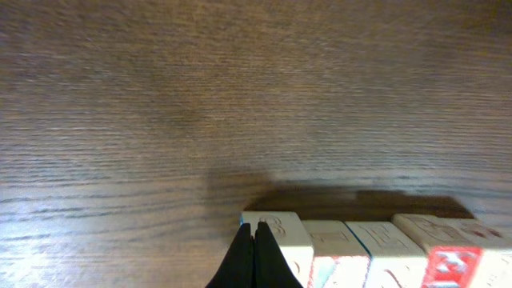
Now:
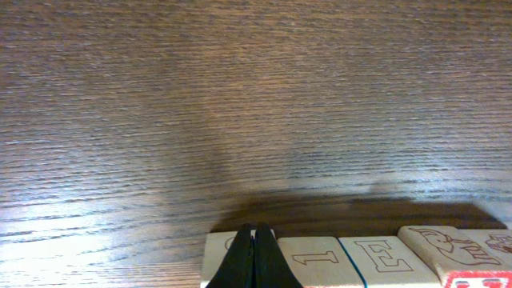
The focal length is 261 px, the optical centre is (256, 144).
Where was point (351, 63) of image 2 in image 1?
[366, 79]
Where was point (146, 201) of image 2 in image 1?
[187, 185]
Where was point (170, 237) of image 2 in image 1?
[205, 216]
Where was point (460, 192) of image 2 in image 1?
[441, 187]
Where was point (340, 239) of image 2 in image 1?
[346, 223]
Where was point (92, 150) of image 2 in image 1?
[146, 138]
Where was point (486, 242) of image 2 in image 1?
[460, 227]
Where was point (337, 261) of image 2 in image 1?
[346, 239]
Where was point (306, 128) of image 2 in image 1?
[327, 129]
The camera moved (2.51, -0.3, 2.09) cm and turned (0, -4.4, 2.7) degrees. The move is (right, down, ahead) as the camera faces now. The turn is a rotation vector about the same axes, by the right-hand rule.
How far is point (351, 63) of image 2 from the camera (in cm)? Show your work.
Match in image 1: (366, 79)
Lens distortion: small
Without the rotation = (366, 79) rotated by (0, 4.4, -2.7) degrees = (387, 71)
Parallax in x = 387 - 351 = 36 px
Pixels from centre = 387 - 256 = 131 px
Depth = (focal length * move right - pixels from centre * move ahead) / parallax = (261 * 2.51 - 131 * 2.09) / 36 = (655.11 - 273.79) / 36 = 381.32 / 36 = 10.6 cm
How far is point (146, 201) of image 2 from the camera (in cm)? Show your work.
Match in image 1: (187, 185)
Lens distortion: small
Without the rotation = (187, 185) rotated by (0, 4.4, -2.7) degrees = (210, 187)
Parallax in x = 210 - 146 = 64 px
Pixels from centre = 210 - 256 = -46 px
Depth = (focal length * move right - pixels from centre * move ahead) / parallax = (261 * 2.51 - (-46) * 2.09) / 64 = (655.11 - (-96.14)) / 64 = 751.25 / 64 = 11.7 cm
